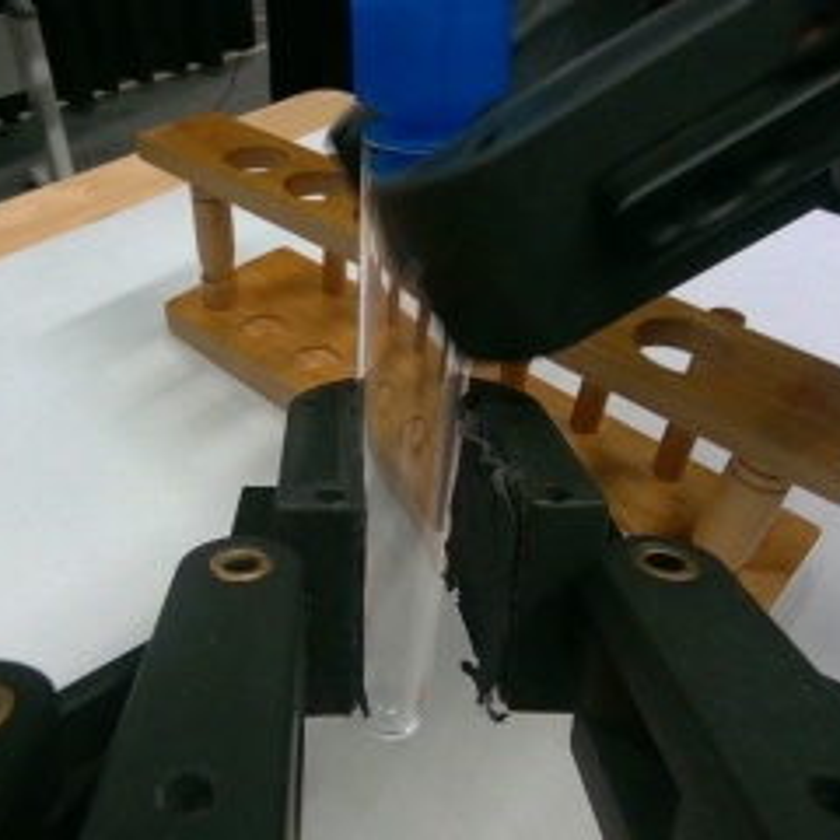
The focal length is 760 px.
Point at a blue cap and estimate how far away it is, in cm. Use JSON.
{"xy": [432, 43], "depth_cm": 6.3}
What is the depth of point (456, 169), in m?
0.064
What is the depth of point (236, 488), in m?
0.259
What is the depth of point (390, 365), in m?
0.078
